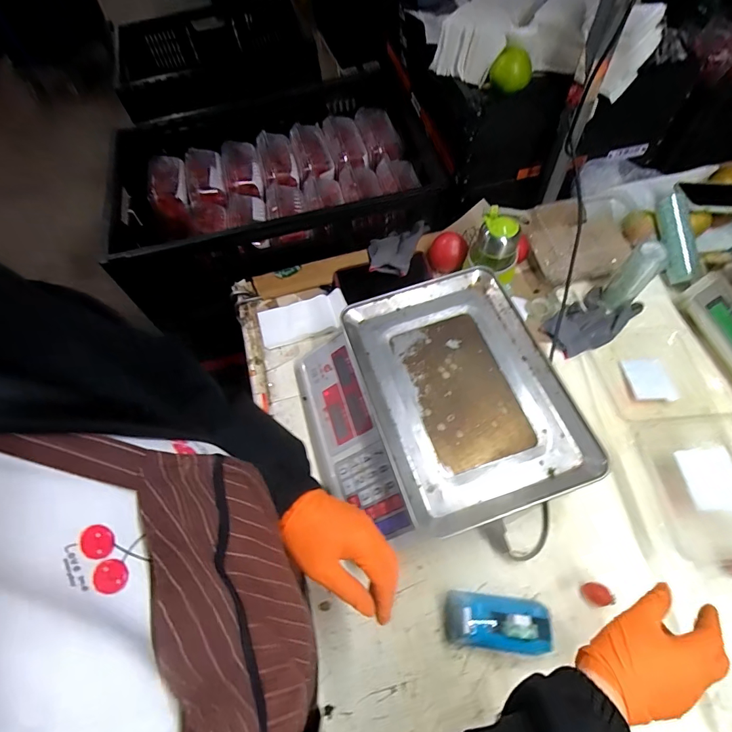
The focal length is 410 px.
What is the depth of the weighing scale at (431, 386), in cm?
56.2
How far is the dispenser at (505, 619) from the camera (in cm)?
47.0
